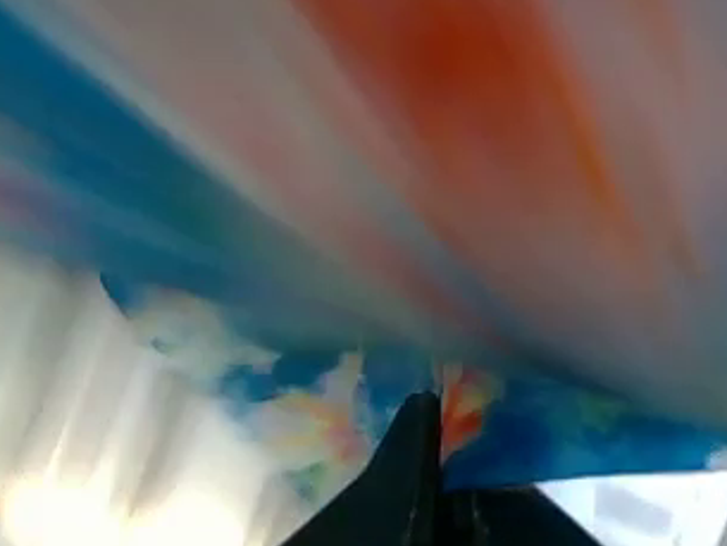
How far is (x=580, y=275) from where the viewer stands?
0.177m

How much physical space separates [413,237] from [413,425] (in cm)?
6.1

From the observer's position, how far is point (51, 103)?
0.188m

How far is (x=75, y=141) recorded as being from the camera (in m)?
0.189

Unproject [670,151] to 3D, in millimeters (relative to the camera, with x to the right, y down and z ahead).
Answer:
(59, -23, 175)

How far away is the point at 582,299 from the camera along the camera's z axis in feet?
0.578

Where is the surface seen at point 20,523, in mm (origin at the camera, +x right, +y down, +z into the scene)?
(-67, 50, 189)

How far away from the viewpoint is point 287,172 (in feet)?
0.601

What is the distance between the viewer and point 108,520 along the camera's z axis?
187mm

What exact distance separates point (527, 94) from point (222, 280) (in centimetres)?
6.9

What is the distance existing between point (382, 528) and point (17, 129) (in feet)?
0.423

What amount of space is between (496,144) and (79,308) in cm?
8.9

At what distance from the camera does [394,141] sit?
0.181 m

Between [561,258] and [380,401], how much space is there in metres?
0.044

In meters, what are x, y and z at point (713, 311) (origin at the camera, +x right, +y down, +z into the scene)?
(0.068, 0.007, 0.175)

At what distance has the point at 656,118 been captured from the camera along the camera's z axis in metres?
0.174

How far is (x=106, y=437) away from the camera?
0.188 m

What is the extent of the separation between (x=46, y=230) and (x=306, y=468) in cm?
7.0
